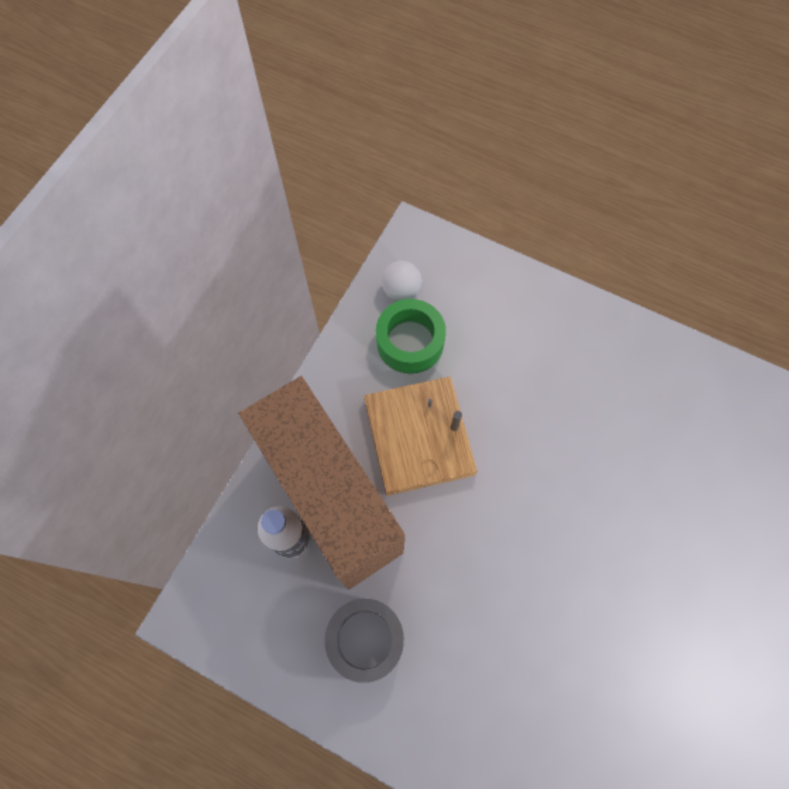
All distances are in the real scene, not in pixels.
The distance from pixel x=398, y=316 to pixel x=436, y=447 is 23 cm.
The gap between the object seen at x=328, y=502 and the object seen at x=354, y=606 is 2 cm.
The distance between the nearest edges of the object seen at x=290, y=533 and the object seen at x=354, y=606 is 10 cm.
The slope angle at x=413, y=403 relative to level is 0 deg.
